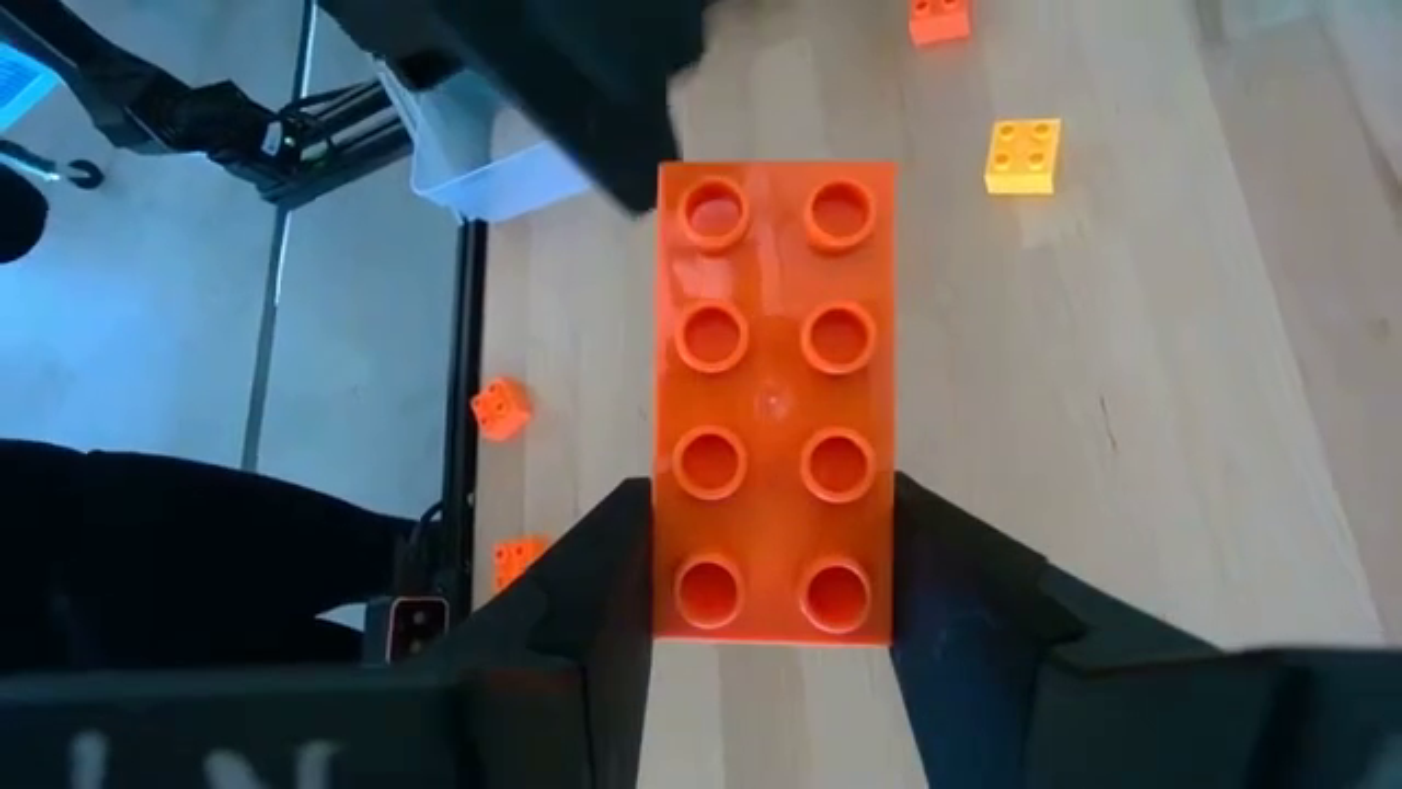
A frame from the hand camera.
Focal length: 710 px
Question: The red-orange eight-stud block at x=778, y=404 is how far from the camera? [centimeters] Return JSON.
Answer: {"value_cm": 9.3}

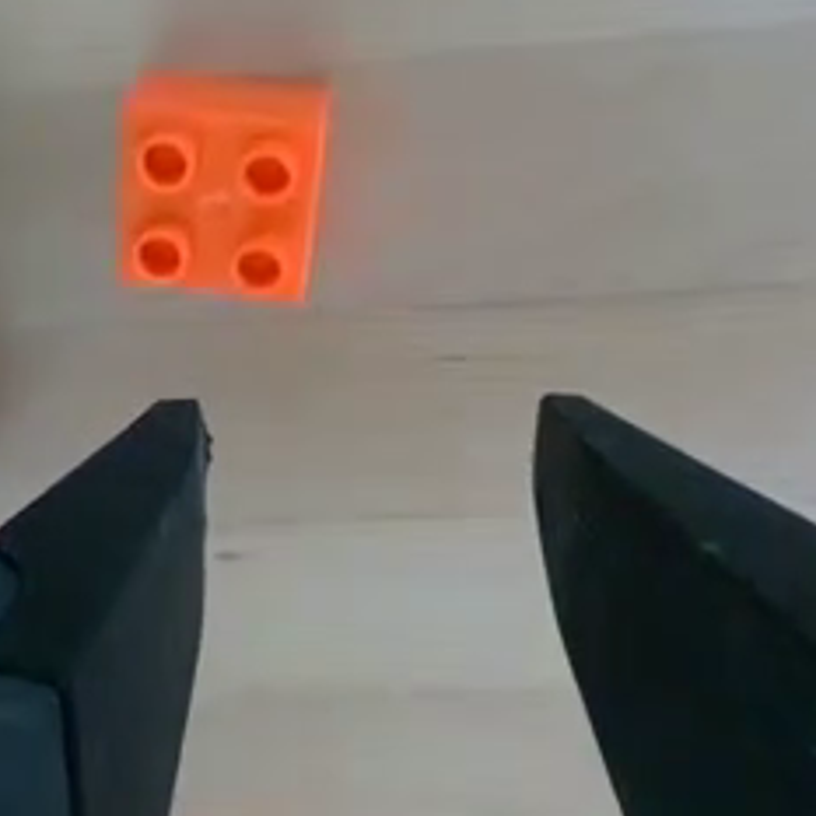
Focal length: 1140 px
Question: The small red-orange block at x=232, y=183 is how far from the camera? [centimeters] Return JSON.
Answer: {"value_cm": 18.5}

